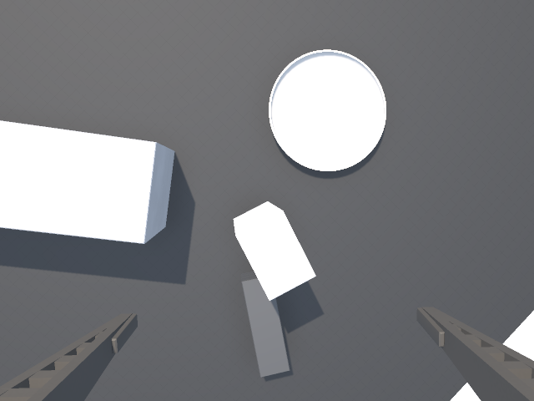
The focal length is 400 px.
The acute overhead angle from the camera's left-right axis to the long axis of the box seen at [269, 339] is 79 deg.
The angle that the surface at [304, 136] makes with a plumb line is 90 deg.
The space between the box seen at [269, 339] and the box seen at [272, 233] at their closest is 0.5 centimeters.
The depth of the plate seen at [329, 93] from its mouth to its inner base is 1.6 centimeters.
